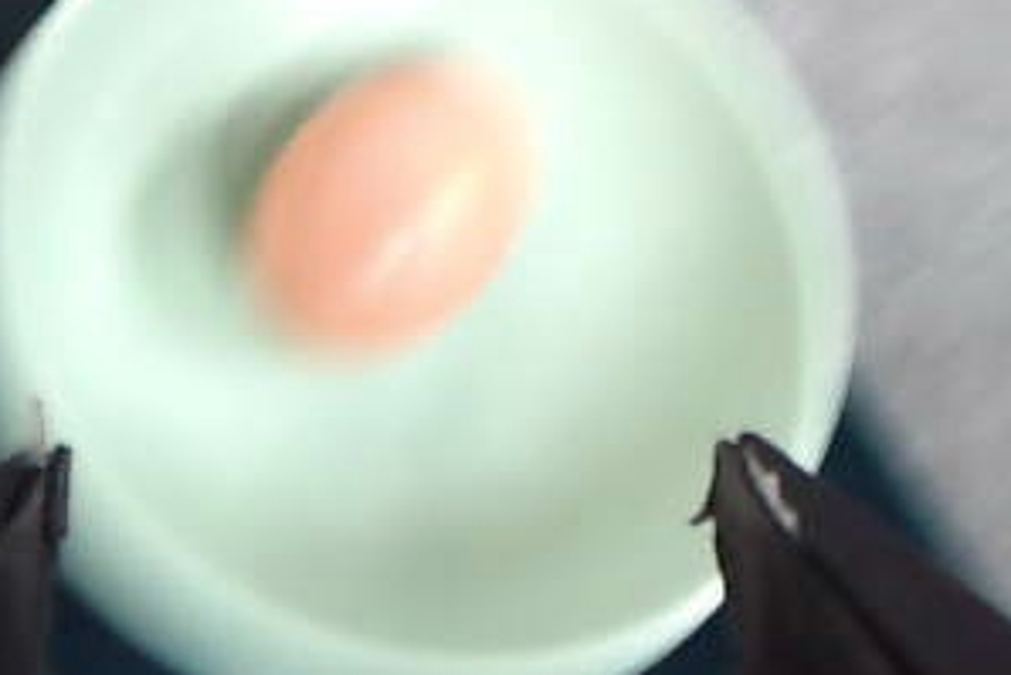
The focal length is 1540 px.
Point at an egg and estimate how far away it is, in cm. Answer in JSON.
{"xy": [388, 211], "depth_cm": 28.2}
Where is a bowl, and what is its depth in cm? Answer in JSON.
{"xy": [425, 541], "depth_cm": 26.6}
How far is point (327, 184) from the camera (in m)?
0.281
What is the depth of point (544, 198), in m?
0.300
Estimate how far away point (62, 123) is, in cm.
24.7
